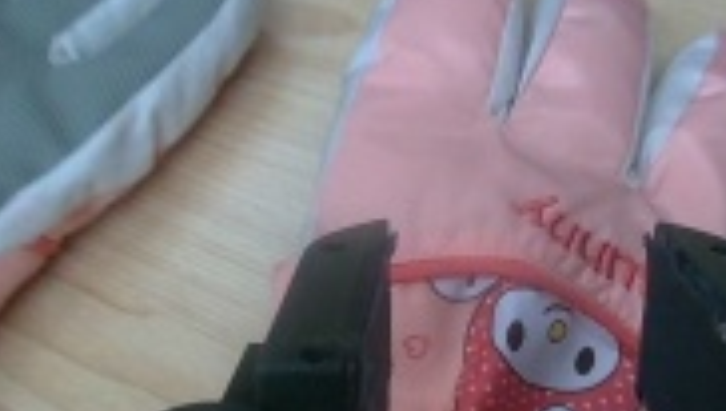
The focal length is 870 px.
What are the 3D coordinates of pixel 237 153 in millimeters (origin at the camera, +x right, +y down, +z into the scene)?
(-31, -13, 224)

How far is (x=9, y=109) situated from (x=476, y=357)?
127mm

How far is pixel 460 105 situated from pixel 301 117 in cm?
7.6

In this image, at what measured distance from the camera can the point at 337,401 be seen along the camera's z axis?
0.072 m

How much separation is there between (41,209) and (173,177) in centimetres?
3.5

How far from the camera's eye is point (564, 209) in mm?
143

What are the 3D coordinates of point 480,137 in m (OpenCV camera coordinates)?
(0.021, -0.012, 0.153)

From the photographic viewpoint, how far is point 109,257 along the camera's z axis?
21.4cm

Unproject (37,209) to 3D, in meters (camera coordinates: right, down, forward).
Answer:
(-0.071, 0.001, 0.198)

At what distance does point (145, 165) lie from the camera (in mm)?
212

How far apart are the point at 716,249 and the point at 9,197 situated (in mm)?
156

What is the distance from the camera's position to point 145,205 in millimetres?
220

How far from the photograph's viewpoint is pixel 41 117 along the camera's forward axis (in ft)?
0.674

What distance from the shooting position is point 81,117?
0.676ft

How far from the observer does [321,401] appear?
2.85 inches

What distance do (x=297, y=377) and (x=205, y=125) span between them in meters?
0.166

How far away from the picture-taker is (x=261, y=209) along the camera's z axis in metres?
0.214
